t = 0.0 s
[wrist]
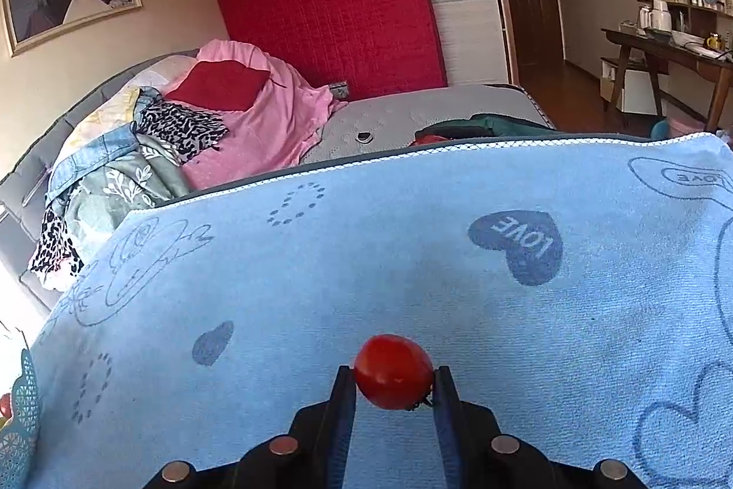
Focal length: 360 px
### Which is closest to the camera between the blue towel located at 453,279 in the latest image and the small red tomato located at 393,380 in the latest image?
small red tomato

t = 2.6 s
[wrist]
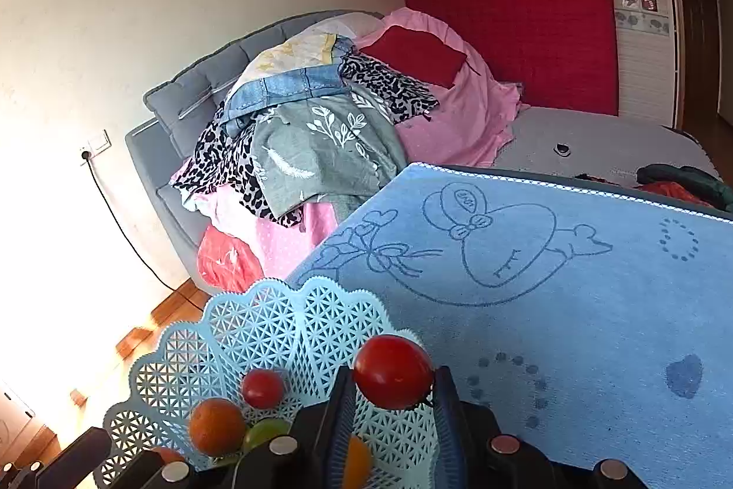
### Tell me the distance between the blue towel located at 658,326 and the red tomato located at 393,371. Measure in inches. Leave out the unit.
8.4

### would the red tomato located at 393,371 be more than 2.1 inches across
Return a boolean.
false

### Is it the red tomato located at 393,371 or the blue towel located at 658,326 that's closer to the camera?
red tomato

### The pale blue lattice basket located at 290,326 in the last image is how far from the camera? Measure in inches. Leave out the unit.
9.3

